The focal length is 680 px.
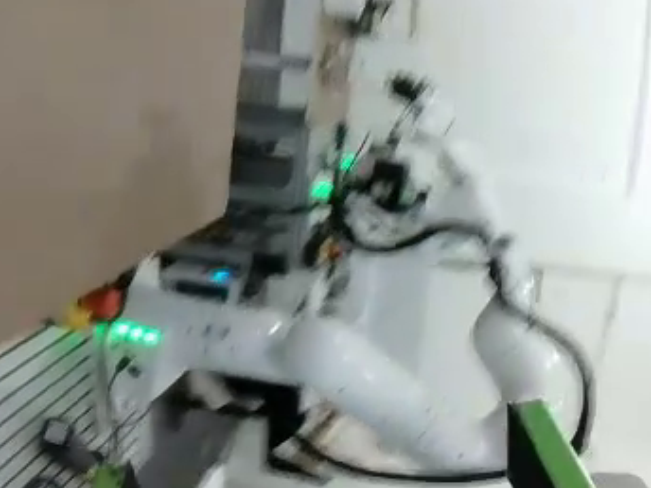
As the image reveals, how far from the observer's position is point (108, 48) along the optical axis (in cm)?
68.1

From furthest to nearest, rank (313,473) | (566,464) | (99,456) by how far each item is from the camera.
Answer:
(313,473)
(99,456)
(566,464)

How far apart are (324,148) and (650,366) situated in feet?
9.777

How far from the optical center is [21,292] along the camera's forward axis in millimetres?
595

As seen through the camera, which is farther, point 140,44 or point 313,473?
point 313,473

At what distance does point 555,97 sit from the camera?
434.0cm

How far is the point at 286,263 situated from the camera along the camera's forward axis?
3.256m

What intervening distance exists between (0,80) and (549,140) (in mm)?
4328

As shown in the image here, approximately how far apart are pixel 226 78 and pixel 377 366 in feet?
1.713

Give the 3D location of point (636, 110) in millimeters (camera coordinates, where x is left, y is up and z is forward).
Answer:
(-2095, 899, 4215)

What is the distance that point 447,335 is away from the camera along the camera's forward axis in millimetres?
4089

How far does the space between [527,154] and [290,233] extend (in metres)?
2.046

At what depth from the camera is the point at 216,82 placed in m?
1.043

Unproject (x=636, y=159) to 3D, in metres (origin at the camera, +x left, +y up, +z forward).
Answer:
(-2.107, 0.573, 4.275)

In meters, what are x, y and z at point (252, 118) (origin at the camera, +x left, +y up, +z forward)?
(0.367, 0.639, 3.400)

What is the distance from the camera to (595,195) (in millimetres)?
4400

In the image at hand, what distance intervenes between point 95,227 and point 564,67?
164.73 inches

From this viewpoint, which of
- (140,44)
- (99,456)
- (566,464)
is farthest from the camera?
(99,456)

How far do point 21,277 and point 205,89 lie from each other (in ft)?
1.629

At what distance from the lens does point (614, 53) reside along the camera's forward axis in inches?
164.65

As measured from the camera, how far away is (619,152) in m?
4.302

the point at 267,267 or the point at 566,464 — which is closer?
the point at 566,464

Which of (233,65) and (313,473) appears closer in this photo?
(233,65)
